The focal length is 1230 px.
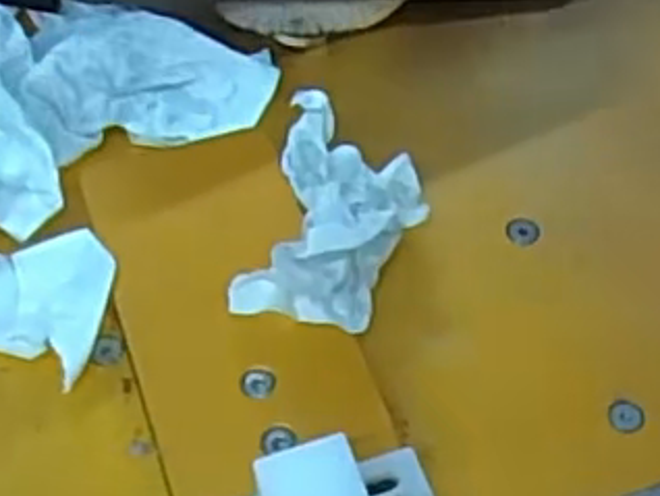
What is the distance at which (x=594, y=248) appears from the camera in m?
0.32

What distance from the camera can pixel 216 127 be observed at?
1.100ft

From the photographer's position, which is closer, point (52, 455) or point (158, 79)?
point (52, 455)

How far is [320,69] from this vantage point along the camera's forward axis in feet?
1.18

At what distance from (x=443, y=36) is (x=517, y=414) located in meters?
0.13

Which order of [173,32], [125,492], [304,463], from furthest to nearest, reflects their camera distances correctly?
[173,32]
[125,492]
[304,463]

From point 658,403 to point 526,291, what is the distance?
4.5 cm

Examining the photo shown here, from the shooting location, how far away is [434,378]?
11.62 inches

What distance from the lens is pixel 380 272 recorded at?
31.2 centimetres

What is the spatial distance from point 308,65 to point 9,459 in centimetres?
14.0

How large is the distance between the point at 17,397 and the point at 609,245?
0.501 ft

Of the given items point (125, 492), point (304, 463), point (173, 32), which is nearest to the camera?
point (304, 463)

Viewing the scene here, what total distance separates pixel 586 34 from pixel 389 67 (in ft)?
0.21

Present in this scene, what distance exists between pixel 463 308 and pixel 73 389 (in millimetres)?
96

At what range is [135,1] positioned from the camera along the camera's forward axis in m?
0.34

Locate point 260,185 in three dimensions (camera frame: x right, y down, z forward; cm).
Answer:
(-1.7, -1.6, 31.8)

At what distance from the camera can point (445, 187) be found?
331mm

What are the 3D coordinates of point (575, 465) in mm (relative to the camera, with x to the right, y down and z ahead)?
(57, 50, 282)

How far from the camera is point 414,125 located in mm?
342

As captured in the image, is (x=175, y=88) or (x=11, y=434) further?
(x=175, y=88)

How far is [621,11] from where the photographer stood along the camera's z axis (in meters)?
0.38

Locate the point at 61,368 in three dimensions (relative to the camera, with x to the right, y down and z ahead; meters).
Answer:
(-0.062, 0.028, 0.295)

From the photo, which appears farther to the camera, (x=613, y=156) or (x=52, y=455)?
(x=613, y=156)
